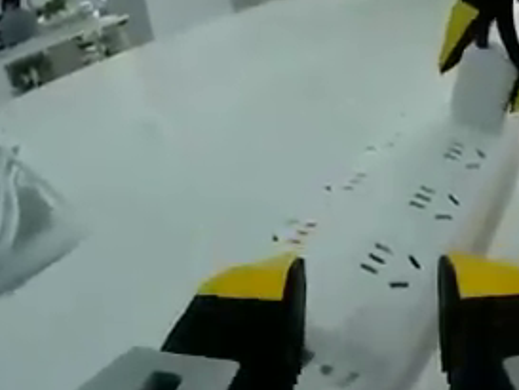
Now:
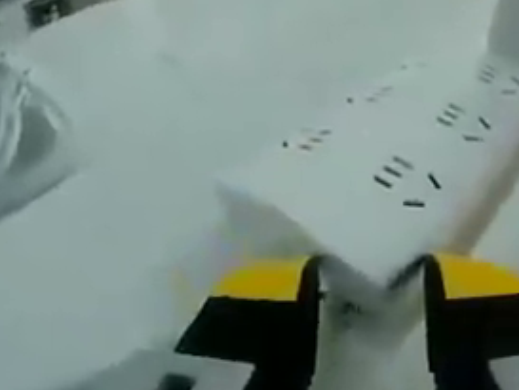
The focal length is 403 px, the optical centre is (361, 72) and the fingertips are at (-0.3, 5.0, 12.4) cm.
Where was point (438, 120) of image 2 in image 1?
[411, 204]
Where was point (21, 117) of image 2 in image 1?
[18, 197]
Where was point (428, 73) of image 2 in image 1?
[398, 153]
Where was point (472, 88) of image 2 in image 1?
[440, 166]
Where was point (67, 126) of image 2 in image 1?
[62, 204]
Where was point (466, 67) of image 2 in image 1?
[433, 144]
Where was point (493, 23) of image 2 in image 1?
[455, 93]
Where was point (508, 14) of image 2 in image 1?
[469, 83]
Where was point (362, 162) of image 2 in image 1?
[348, 250]
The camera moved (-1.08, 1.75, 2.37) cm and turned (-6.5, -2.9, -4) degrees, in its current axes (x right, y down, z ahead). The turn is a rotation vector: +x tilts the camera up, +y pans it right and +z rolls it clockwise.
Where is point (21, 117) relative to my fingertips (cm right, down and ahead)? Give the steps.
Match in image 1: (18, 197)
Lens distortion: too large to triangulate
Depth ≈ 20.4 cm
Right of the camera ≈ -23.6 cm
Down from the camera ≈ 3.1 cm
From the fingertips = (right, down, depth) - fingertips = (-23.6, 3.1, 20.4) - (-0.3, 5.0, 12.4) = (-23.3, -1.9, 8.0) cm
Between the fingers? no
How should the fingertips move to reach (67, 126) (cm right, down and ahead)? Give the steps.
Match in image 1: (62, 204)
Lens distortion: too large to triangulate
Depth ≈ 25.4 cm
Right of the camera ≈ -23.3 cm
Down from the camera ≈ 4.2 cm
From the fingertips = (right, down, depth) - fingertips = (-23.3, 4.2, 25.4) - (-0.3, 5.0, 12.4) = (-23.0, -0.8, 13.0) cm
Between the fingers? no
